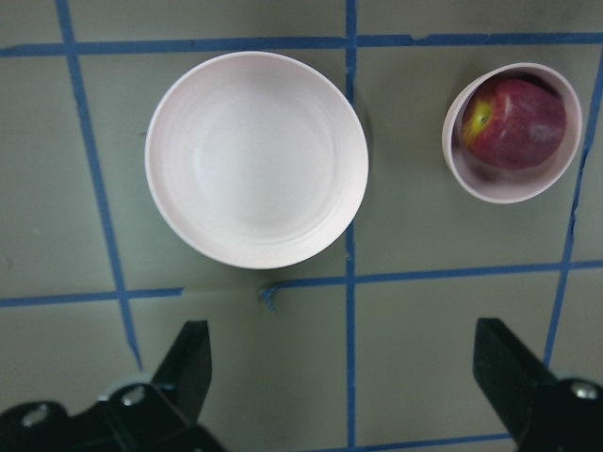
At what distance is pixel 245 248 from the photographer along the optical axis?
0.437m

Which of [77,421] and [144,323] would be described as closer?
[77,421]

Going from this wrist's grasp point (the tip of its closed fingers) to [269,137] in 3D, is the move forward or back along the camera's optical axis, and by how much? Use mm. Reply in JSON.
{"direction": "forward", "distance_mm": 250}

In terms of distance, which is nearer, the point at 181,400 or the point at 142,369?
the point at 181,400

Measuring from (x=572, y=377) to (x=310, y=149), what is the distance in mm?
439

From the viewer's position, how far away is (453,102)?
394 millimetres

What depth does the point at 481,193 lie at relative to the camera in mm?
405

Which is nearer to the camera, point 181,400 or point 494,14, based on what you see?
point 181,400

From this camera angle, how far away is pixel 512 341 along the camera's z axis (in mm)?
126

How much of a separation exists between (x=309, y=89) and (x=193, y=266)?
0.210 metres

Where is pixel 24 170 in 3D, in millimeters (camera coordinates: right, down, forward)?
(-263, -49, 406)

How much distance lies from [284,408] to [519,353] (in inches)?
17.96

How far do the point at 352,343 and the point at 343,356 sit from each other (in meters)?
0.020

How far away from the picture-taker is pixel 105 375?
1.604 ft

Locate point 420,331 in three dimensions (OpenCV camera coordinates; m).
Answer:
(0.128, 0.123, 0.506)

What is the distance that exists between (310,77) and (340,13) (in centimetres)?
6.4

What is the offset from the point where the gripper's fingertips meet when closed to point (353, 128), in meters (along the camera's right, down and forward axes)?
(0.028, -0.124, 0.235)

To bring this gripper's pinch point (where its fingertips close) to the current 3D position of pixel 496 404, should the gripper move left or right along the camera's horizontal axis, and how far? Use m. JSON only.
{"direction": "right", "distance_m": 0.043}

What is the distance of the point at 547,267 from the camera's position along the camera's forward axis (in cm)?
49.2

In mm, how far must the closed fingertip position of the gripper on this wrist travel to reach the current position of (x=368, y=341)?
362

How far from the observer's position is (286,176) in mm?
424

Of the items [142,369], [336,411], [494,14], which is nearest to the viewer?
[494,14]

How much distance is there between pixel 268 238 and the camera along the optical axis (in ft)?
1.451

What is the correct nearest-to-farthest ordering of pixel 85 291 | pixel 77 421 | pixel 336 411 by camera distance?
pixel 77 421
pixel 85 291
pixel 336 411

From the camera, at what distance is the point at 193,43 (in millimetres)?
382

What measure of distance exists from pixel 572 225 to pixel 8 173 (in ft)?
1.868

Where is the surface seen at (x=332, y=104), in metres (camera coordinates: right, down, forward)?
(0.020, -0.107, 0.391)
